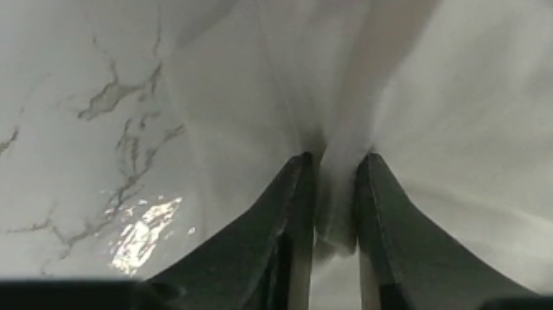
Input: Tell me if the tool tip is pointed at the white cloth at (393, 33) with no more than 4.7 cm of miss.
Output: yes
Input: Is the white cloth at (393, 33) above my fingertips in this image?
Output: Yes.
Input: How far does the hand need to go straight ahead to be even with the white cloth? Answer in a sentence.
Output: It's 2.3 cm.
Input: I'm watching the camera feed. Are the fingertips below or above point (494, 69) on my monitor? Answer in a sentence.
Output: In the picture, the fingertips are below point (494, 69).
